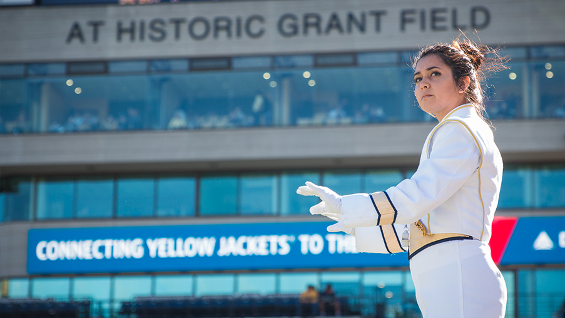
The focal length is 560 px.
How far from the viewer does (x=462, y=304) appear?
2.21m

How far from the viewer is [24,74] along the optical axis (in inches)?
843

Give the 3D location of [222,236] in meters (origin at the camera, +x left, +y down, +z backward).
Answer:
(2.21, 2.87, -20.73)

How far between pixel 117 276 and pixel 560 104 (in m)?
17.1

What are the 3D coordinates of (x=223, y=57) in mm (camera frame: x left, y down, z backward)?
(2219, -3772, -21016)

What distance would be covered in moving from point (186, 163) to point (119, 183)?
315 centimetres

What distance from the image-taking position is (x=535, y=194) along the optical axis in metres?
20.3

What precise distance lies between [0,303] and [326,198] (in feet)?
65.3

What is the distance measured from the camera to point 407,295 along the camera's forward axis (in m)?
19.6

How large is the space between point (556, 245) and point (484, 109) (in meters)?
18.9

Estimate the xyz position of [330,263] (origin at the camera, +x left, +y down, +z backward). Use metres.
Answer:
(-1.70, 3.75, -20.17)

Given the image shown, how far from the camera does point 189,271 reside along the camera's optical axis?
20.8m

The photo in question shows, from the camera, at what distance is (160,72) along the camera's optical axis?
21.2 metres

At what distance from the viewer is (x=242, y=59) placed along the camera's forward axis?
827 inches

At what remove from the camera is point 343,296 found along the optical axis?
61.1 feet

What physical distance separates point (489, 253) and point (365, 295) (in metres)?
18.1

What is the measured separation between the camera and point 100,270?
20922 mm

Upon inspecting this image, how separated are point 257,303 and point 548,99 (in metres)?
12.2
